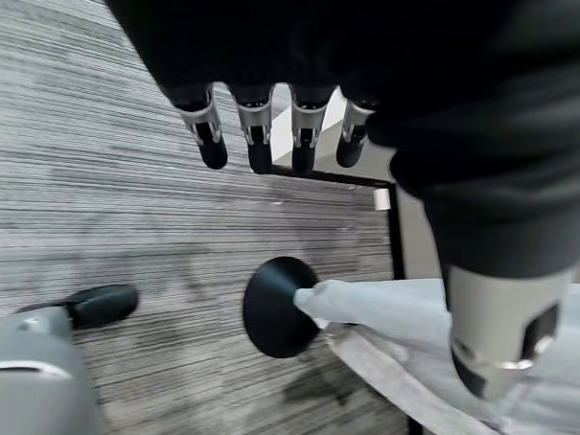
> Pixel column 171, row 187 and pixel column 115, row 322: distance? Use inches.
about 11.4 inches
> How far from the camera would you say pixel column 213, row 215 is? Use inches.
about 27.7 inches
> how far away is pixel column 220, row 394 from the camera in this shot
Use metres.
about 0.651 metres
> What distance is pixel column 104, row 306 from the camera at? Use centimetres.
about 53.5 centimetres
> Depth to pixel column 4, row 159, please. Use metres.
about 0.533 metres
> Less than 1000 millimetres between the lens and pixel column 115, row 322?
yes
